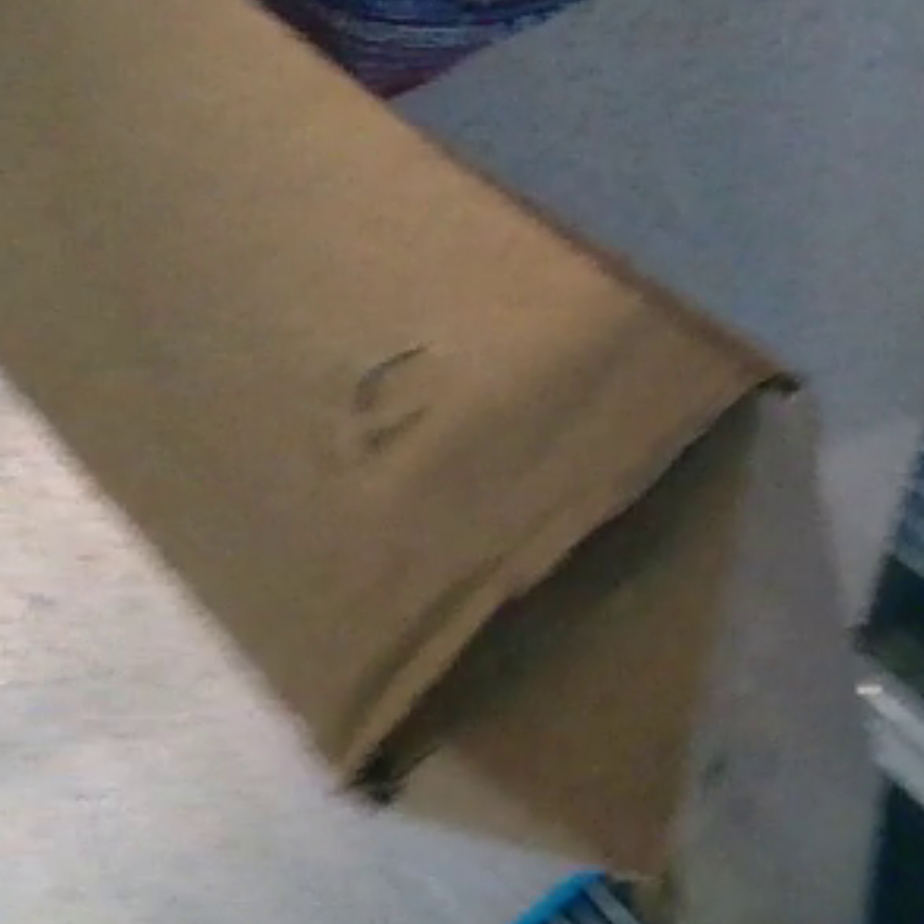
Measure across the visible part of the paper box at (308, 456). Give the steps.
Actual span ≈ 5.0 cm
Edge pixels: (205, 601), (498, 194)
Span in pixels = √((498 - 205)² + (601 - 194)²) = 501 px
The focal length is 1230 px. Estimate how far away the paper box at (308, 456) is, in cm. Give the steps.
Distance from the camera = focal length · actual span / span in pixels = 1230 · 5.0 / 501 = 12.3 cm
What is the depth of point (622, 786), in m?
0.106
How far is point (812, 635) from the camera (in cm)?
14.1
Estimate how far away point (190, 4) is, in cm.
14.4
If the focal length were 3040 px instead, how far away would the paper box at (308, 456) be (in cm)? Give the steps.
Distance from the camera = focal length · actual span / span in pixels = 3040 · 5.0 / 501 = 30.3 cm
